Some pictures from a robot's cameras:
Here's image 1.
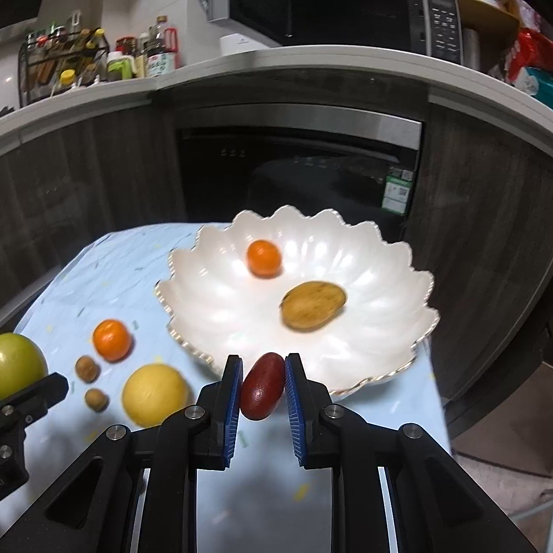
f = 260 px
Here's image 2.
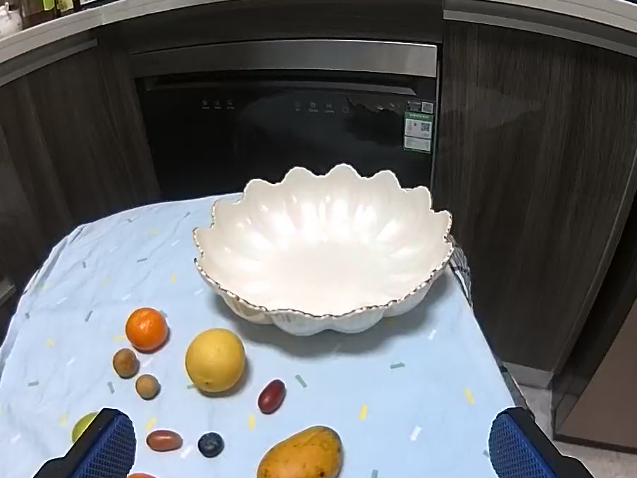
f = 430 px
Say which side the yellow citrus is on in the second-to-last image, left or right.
left
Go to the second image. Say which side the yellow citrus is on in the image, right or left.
left
